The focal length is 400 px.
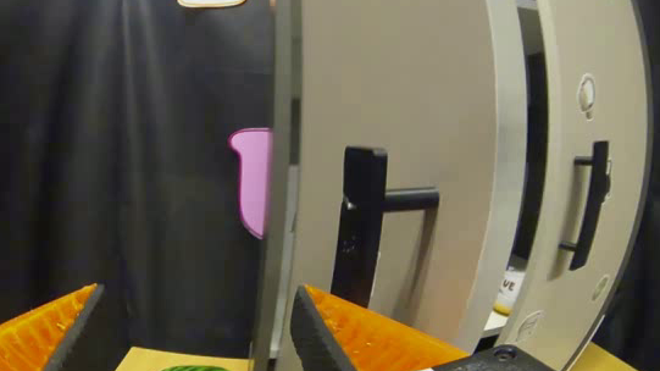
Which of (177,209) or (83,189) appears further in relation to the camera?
(177,209)

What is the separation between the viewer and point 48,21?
486 millimetres

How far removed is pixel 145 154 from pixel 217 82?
0.828 feet

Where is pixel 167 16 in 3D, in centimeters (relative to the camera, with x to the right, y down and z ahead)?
(-35.7, -43.9, 75.4)

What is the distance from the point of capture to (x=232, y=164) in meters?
0.845

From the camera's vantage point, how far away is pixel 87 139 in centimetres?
68.3

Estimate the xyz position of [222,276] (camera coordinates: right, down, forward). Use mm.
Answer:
(-243, 255, 898)

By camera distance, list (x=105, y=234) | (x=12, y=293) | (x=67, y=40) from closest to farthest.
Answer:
(x=12, y=293)
(x=67, y=40)
(x=105, y=234)

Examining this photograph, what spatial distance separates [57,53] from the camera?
542mm

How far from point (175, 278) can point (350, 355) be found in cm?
87.4

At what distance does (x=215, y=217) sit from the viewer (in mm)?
866

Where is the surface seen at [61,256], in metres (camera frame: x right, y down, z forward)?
(-0.505, 0.187, 0.625)

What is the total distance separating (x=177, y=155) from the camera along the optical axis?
82.4cm

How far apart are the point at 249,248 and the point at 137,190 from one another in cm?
30.5

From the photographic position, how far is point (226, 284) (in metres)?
0.905

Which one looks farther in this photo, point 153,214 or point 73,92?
point 153,214

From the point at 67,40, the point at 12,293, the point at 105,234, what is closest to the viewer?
the point at 12,293

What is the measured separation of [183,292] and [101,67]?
640 mm

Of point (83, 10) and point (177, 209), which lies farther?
point (177, 209)

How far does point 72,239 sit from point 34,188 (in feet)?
0.598

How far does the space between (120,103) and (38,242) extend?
0.414 m

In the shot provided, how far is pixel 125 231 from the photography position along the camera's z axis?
829 mm

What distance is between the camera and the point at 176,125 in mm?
809
